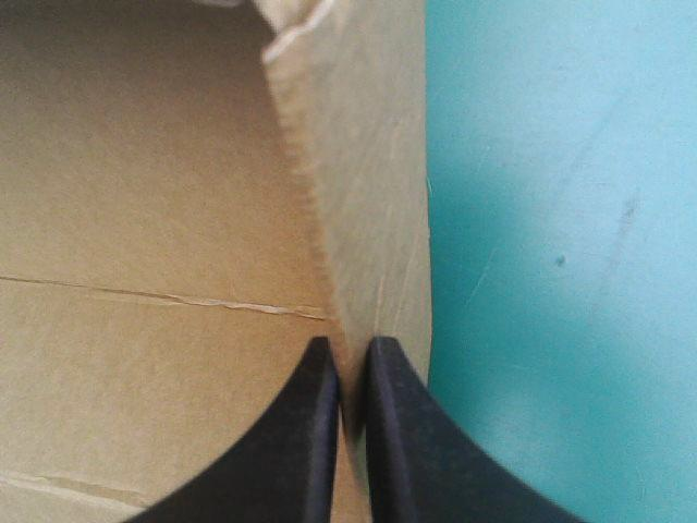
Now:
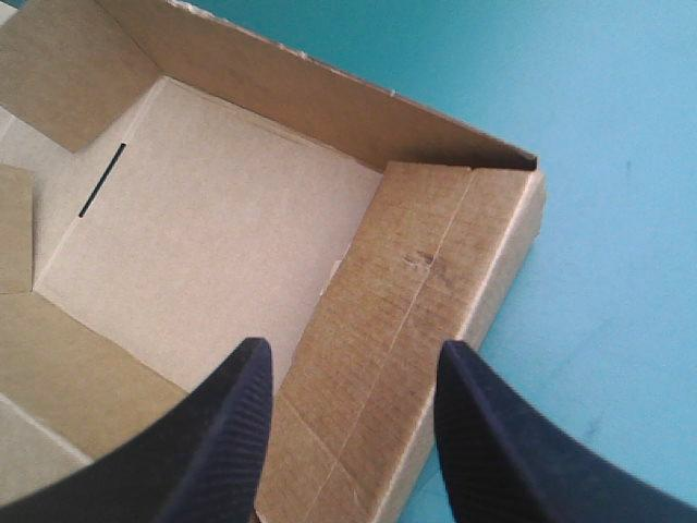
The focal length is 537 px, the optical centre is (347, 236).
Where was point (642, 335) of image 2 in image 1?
[666, 93]
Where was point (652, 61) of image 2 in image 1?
out of view
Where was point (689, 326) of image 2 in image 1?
out of view
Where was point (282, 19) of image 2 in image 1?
out of view
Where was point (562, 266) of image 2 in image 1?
[562, 49]
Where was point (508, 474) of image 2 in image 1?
on the gripper
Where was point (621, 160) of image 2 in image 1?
out of view
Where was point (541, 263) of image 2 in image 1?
[539, 53]
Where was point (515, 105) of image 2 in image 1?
out of view
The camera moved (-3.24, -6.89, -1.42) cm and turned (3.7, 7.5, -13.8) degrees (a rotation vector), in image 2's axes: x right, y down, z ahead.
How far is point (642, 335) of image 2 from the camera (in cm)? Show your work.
Same point in image 1: (666, 93)
Lens distortion: small
Without the rotation = (666, 93) rotated by (-3.7, -7.5, 13.8) degrees = (594, 203)
Shift in y = 203 − 335 = -132 px
Pixels from centre = 203 − 236 = -33 px
Depth = (focal length × move down − pixels from centre × move ahead) ÷ shift = (537 × (-6.89) − (-33) × (-1.42)) ÷ (-132) = (-3699.93 − 46.86) ÷ (-132) = -3746.79 ÷ (-132) = 28.4 cm
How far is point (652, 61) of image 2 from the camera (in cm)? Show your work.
Same point in image 1: out of view, so can't triangulate
Depth by eye ≈ 31.6 cm
